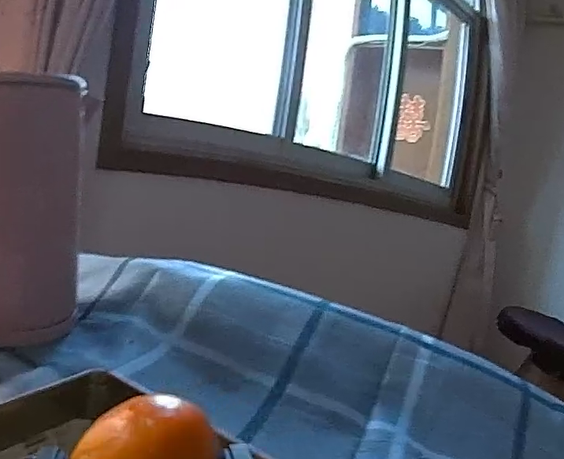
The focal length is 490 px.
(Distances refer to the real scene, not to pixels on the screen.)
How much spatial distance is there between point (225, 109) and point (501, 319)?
144.6 centimetres

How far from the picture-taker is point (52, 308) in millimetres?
370

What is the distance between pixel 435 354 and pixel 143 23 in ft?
3.473

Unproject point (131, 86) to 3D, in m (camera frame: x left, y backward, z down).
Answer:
(0.349, -1.134, -0.369)

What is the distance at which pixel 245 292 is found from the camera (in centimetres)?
44.5

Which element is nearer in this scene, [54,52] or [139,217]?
[54,52]

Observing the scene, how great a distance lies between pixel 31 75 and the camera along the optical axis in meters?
0.321

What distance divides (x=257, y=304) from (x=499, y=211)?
2.249 meters

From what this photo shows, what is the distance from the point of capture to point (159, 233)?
126.2cm

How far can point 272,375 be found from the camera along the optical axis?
37.0 cm

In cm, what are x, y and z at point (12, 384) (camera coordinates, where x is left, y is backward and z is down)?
(18.4, -28.2, 10.4)

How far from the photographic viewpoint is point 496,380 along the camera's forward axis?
378 mm

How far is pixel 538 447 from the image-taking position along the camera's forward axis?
32.9 centimetres

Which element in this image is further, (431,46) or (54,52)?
(431,46)

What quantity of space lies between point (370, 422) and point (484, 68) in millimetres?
2352

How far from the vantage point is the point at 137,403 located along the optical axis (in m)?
0.102

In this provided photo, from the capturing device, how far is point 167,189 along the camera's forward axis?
125.4cm

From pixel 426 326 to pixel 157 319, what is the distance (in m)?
2.158

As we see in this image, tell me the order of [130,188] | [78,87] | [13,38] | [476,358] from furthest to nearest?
[130,188] > [13,38] > [476,358] > [78,87]

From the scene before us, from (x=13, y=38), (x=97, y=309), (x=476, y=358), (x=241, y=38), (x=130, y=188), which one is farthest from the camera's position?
(x=241, y=38)

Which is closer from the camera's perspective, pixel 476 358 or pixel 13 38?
pixel 476 358

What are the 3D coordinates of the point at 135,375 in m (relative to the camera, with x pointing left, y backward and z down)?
(0.108, -0.334, 0.108)

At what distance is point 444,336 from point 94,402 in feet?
7.937
